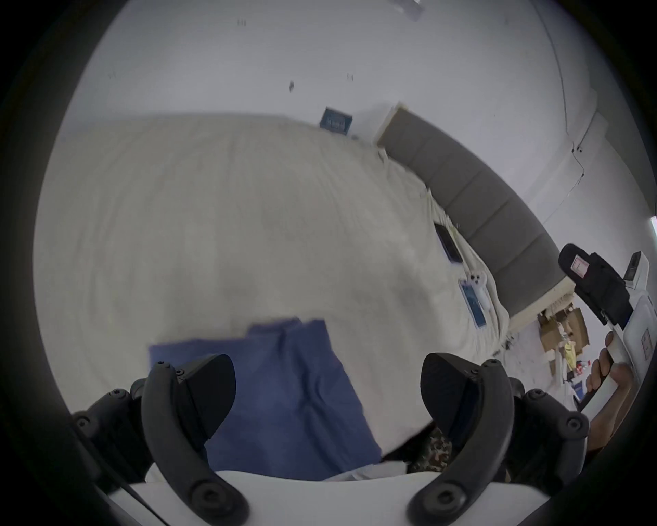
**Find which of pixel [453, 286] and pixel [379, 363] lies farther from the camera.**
Pixel [453, 286]

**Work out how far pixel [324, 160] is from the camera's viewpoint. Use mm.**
About 566 mm

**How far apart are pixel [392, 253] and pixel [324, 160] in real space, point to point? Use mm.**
About 374 mm

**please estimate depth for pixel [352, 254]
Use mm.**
About 367 mm

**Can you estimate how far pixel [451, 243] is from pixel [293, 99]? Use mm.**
About 984 mm

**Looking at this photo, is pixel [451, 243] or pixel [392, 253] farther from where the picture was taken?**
Pixel [451, 243]

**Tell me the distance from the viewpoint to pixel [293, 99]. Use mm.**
About 743 mm

